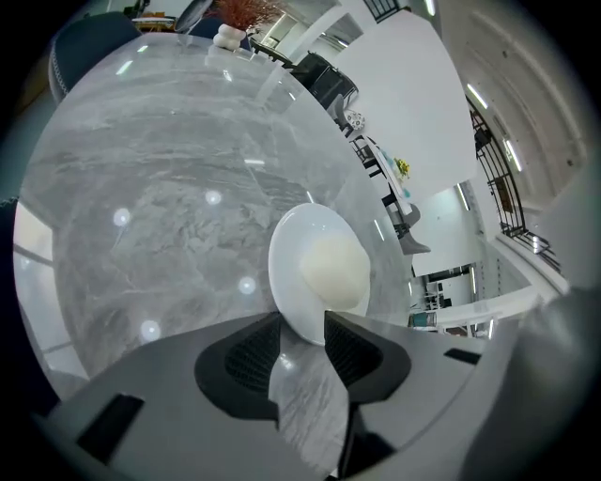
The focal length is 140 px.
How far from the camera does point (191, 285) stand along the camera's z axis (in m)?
0.074

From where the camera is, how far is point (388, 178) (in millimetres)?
845

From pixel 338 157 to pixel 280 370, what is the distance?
38.5 centimetres

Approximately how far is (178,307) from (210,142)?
147 mm

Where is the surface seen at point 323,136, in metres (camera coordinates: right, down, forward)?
(0.052, -0.257, 0.293)

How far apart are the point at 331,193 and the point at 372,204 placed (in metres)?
0.189

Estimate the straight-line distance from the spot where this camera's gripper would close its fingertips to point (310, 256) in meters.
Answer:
0.052

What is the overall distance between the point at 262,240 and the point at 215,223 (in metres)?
0.040

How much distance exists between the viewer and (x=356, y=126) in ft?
6.642

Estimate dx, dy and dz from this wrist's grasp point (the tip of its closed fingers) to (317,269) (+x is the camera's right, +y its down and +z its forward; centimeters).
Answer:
(0.8, -2.7, 2.8)

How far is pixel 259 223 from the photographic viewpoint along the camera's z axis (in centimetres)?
12.0

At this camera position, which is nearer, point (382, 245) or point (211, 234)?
point (211, 234)

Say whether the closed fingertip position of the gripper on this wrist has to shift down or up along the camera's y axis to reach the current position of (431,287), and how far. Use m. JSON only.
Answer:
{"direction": "down", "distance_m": 1.318}

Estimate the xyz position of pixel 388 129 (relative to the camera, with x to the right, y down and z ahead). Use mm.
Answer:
(1551, -2052, 1905)

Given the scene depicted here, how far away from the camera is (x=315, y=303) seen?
0.412 ft

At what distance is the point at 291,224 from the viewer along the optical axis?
0.141m

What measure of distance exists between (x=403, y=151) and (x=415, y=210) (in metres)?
1.259

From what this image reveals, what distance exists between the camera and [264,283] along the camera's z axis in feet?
0.349

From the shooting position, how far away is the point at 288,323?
0.106m

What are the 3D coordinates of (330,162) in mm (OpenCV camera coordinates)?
(56, -162, 258)

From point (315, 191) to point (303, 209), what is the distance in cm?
5.8

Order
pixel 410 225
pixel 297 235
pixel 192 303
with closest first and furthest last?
pixel 192 303, pixel 297 235, pixel 410 225

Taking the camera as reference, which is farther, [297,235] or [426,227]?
[426,227]

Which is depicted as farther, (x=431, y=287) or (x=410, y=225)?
(x=431, y=287)

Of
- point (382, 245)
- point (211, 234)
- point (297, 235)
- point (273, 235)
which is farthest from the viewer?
point (382, 245)

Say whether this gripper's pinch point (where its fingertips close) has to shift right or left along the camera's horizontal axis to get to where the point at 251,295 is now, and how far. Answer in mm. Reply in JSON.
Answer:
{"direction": "left", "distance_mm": 45}

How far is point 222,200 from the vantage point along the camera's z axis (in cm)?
10.3
